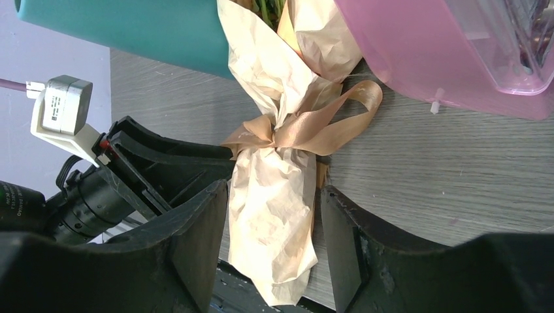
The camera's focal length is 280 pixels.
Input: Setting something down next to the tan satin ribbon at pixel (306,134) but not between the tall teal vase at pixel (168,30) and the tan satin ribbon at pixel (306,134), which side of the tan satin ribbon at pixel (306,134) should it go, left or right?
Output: right
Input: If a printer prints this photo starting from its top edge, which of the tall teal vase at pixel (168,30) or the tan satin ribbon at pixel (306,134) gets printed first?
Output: the tall teal vase
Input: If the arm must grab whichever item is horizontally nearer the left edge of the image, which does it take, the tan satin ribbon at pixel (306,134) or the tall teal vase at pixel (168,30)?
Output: the tall teal vase
